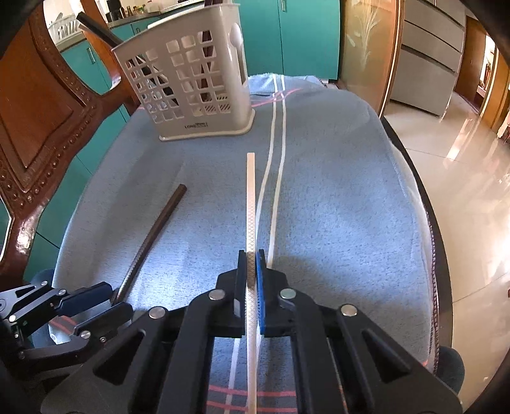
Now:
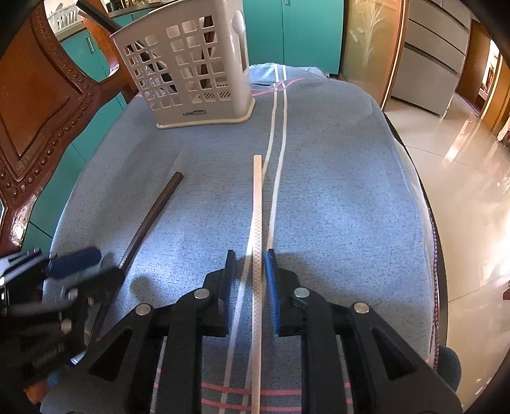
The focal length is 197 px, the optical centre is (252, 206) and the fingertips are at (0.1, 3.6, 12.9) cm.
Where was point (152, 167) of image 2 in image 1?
[156, 179]
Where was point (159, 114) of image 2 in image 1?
[162, 127]
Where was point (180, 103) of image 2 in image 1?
[181, 116]
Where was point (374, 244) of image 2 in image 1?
[371, 250]
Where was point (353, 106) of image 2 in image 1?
[350, 114]
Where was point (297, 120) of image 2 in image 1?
[296, 130]
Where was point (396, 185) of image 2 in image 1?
[393, 191]
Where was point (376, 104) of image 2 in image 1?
[373, 111]
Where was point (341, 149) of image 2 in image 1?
[338, 158]
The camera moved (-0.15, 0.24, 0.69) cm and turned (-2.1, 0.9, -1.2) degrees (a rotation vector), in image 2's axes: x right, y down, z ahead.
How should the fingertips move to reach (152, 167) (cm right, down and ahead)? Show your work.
Same point in image 1: (156, 179)
Lens distortion: too large to triangulate
Depth ≈ 19.4 cm
Right of the camera ≈ -11.0 cm
Down from the camera ≈ -4.3 cm
Offset = (right, down, depth) − fingertips = (-11.0, -4.3, 19.4) − (0.1, 3.6, 12.9) = (-11.1, -7.9, 6.5) cm
Is that point where the fingertips would close? no
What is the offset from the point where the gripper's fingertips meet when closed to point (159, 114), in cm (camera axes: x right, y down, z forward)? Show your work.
Same point in image 1: (162, 127)
Lens distortion: too large to triangulate
Depth ≈ 21.9 cm
Right of the camera ≈ -12.3 cm
Down from the camera ≈ -12.3 cm
Offset = (right, down, depth) − fingertips = (-12.3, -12.3, 21.9) − (0.1, 3.6, 12.9) = (-12.4, -15.9, 9.0) cm
Is that point where the fingertips would close? no
